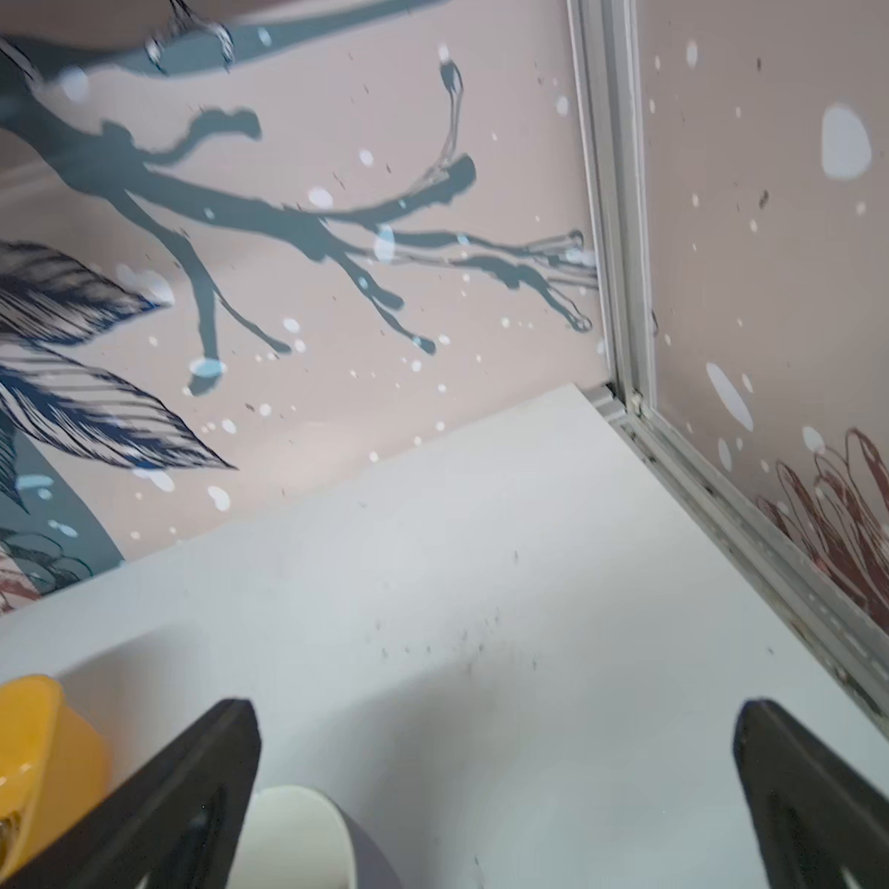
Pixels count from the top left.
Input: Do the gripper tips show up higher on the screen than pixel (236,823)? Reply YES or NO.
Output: YES
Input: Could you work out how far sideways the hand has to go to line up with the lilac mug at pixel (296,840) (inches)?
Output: left 3.2 inches
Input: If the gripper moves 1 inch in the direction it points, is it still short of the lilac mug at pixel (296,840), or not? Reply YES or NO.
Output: YES
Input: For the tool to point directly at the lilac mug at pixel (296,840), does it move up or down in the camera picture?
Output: down
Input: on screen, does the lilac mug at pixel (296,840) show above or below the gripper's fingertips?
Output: below
